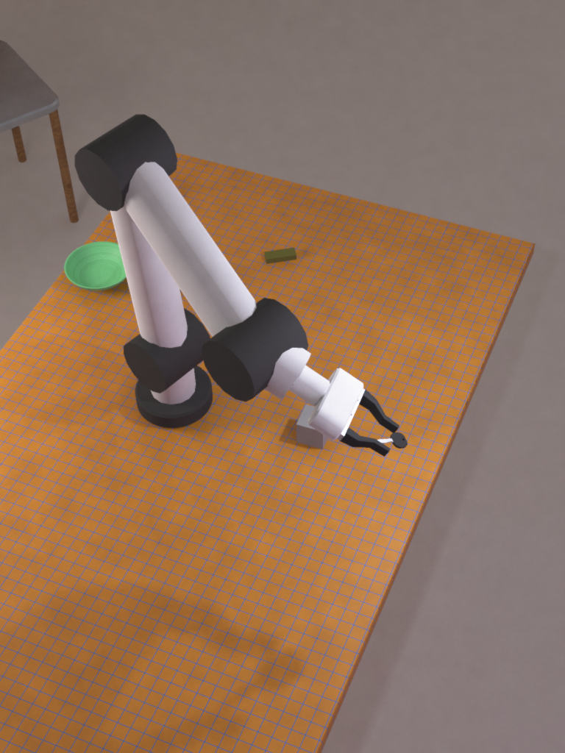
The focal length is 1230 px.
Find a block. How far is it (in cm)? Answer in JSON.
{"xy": [280, 255], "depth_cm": 246.0}
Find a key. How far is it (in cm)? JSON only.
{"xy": [396, 440], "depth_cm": 179.1}
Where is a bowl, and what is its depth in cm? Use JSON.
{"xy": [96, 266], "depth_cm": 246.2}
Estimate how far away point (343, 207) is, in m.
2.574
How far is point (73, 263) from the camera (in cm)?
244.6
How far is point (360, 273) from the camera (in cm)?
243.7
